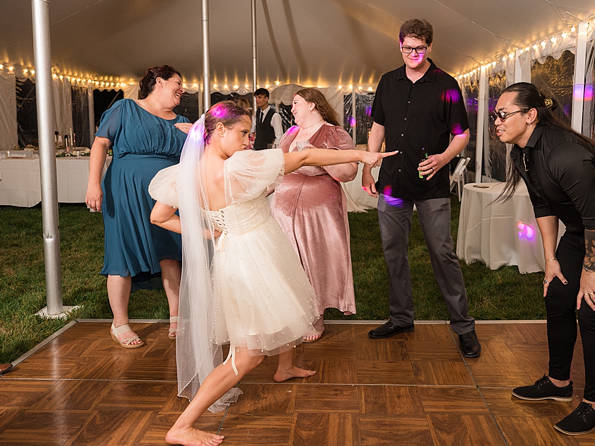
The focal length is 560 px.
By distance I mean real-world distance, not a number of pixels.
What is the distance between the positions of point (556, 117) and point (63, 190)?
26.9 feet

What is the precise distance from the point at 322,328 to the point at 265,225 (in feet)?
4.29

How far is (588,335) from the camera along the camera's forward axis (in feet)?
7.22

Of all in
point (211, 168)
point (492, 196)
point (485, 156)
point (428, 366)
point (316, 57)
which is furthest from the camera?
point (316, 57)

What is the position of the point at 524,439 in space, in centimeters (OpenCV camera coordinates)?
(90, 85, 220)

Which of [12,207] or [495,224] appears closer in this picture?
[495,224]

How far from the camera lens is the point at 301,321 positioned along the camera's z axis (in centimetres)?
229

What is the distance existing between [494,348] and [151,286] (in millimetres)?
2120

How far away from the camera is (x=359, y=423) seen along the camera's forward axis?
2364 millimetres

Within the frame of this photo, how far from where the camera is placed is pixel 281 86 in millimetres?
13940

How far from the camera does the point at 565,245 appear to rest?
2336mm

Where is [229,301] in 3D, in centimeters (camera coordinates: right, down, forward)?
(-26, 30, 222)

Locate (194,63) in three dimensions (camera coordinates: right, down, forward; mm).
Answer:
(-2410, -3764, 13311)

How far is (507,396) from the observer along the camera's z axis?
2.56m

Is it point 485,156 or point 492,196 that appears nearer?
point 492,196

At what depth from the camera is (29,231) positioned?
7019mm

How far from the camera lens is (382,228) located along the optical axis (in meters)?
3.20

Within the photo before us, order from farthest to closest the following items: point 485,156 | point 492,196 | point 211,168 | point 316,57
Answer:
point 316,57 → point 485,156 → point 492,196 → point 211,168

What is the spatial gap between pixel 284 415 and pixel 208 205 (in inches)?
37.9

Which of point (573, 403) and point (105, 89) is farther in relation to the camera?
point (105, 89)

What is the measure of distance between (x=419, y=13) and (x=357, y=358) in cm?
659

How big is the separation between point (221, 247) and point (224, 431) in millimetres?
755

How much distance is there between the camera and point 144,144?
3.20m
